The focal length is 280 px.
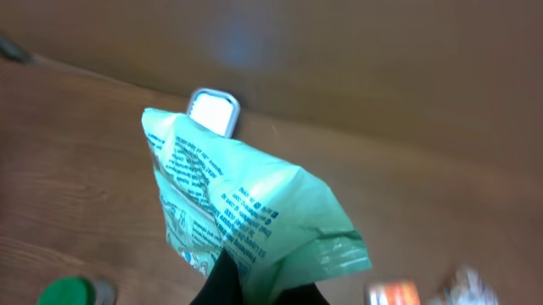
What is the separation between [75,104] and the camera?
0.63 meters

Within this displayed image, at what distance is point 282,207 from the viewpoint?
3.00 inches

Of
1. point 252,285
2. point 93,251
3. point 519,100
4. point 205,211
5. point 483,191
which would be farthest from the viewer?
point 483,191

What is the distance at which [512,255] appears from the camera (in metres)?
0.47

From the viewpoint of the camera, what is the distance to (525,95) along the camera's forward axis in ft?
1.39

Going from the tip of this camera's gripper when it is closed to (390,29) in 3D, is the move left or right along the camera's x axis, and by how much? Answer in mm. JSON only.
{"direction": "right", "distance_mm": 170}

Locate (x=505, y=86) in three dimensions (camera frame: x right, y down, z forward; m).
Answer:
(0.363, -0.099, 0.419)

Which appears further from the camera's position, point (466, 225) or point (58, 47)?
point (58, 47)

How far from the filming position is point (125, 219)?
50.8cm

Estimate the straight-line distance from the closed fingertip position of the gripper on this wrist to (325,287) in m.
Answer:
0.41

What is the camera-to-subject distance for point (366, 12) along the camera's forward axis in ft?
1.21

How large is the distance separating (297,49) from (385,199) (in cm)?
31.9

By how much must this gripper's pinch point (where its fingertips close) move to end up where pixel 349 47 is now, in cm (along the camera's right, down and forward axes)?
(12.6, -19.7, 33.0)

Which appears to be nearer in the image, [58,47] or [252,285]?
[252,285]

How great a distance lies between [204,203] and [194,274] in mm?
426

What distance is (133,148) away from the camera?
0.58 meters

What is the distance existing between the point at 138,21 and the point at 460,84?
0.56 meters

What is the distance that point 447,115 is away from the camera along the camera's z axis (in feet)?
1.65

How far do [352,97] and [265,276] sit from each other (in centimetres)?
49.7

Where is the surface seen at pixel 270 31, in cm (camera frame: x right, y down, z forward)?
(0.2, -19.1, 43.7)

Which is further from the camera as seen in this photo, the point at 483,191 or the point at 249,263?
the point at 483,191

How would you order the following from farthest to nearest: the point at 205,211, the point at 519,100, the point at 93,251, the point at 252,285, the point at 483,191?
the point at 483,191, the point at 93,251, the point at 519,100, the point at 205,211, the point at 252,285

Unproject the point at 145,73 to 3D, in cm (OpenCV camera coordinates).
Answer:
(-28.0, -17.7, 62.1)

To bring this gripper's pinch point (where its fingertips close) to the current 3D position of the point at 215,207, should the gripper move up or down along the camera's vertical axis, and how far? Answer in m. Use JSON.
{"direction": "up", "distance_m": 0.017}

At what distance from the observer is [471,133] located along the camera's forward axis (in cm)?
52.8

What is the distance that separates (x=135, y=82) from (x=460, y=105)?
686 mm

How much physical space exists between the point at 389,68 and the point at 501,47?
5.53 inches
